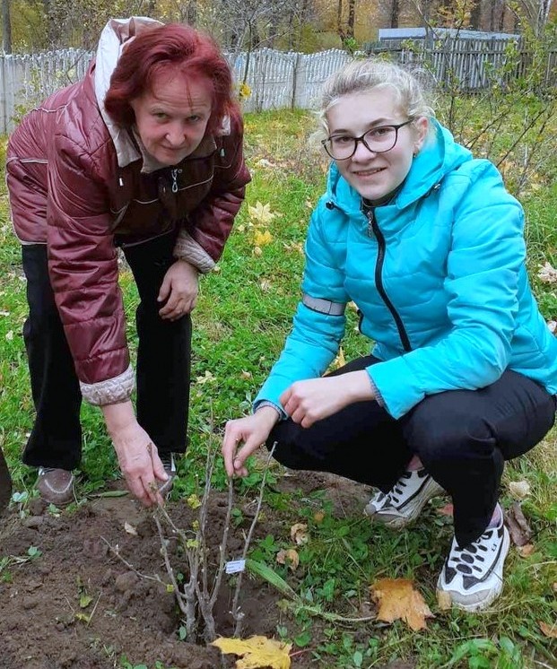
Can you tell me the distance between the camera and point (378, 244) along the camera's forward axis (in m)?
1.98

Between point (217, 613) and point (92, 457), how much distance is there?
912mm

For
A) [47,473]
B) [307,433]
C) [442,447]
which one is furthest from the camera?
[47,473]

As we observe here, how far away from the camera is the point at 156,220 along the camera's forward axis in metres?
2.19

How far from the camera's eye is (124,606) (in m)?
2.00

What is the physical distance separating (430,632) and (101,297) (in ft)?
4.21

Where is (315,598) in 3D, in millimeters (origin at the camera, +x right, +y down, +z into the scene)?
(108, 778, 2090)

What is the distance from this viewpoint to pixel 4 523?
2.42 meters

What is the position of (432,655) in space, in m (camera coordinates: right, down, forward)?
(0.40, 0.84, 1.86)

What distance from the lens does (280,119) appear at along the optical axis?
1242 centimetres

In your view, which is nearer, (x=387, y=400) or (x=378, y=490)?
(x=387, y=400)

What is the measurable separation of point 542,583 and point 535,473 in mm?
597

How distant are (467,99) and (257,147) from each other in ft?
7.90

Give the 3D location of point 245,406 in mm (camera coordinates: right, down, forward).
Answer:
(-147, 319, 3141)

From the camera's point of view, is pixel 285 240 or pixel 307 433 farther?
pixel 285 240

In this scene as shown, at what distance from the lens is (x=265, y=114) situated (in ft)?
44.9

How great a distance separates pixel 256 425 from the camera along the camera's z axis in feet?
6.66

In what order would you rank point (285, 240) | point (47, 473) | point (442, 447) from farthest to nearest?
point (285, 240) > point (47, 473) > point (442, 447)

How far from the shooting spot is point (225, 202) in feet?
7.90

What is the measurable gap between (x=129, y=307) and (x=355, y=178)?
244cm

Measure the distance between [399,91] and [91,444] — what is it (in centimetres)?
178

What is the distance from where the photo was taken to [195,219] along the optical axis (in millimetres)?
2393

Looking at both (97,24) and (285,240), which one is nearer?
(285,240)
